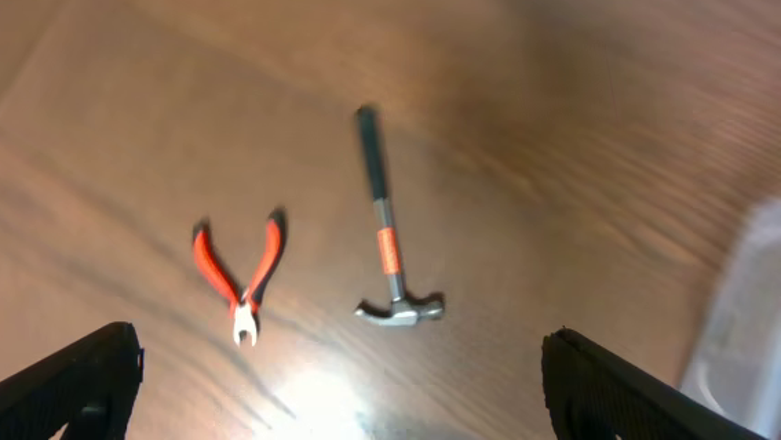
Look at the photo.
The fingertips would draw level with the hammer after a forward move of 20.2 centimeters.
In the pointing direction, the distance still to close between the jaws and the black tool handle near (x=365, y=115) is 30.8 centimeters.
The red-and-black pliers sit 29.5 centimeters from the gripper's fingertips.
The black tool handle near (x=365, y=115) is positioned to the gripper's right.
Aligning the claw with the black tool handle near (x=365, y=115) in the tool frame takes 1.9 centimeters right and 3.9 centimeters down.
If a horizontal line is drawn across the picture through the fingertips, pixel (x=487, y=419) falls below it.
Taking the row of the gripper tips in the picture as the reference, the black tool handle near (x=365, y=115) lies above it.
